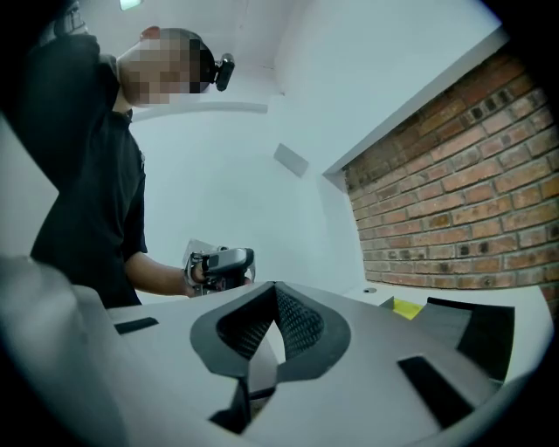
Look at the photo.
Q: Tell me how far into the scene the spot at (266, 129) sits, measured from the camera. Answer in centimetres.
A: 92cm
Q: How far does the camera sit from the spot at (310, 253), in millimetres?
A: 782mm
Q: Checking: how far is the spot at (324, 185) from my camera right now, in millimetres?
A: 737mm
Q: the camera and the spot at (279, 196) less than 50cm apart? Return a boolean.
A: False
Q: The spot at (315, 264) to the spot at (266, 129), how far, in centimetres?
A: 106cm
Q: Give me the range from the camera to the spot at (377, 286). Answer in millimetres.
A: 531mm
